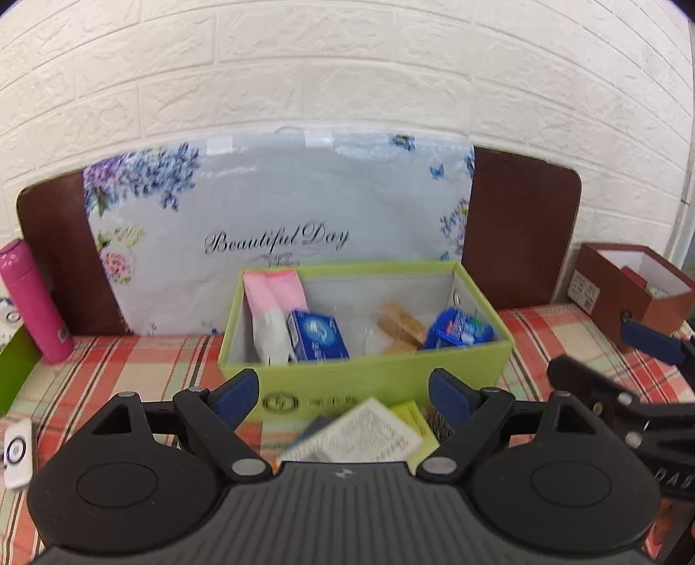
Seen from the camera, which is farther off, the blue cube-shaped container at (461, 328) or the printed leaflet at (361, 435)? the blue cube-shaped container
Guess how far the floral bag at (282, 217) is from the lens. (Unit: cm) 35.8 cm
If you measured from the camera, would the yellow-green pack at (417, 424) or the blue tablet pack at (319, 335) be closer? the yellow-green pack
How far from the camera would you say the pink-and-white glove at (274, 291) is in cm? 37.7 cm
I want to know how far the spot at pixel (386, 187) is from the camera. (Unit: cm) 35.5 cm
